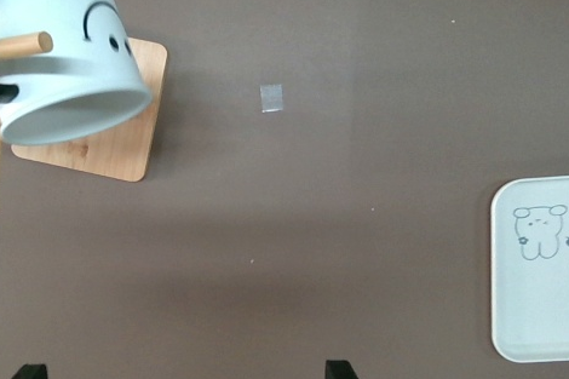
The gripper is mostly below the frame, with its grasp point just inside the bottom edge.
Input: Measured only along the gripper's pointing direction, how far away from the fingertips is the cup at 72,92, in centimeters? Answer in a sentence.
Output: The approach depth from the fingertips to the cup at 72,92 is about 11.1 cm.
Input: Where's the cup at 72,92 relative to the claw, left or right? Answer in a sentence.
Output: From the hand's current position, the cup at 72,92 is to the left.
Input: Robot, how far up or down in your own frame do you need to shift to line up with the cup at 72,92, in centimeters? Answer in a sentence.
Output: Looking through the wrist camera, the vertical separation between the gripper's forward line and the cup at 72,92 is 11.1 cm up.
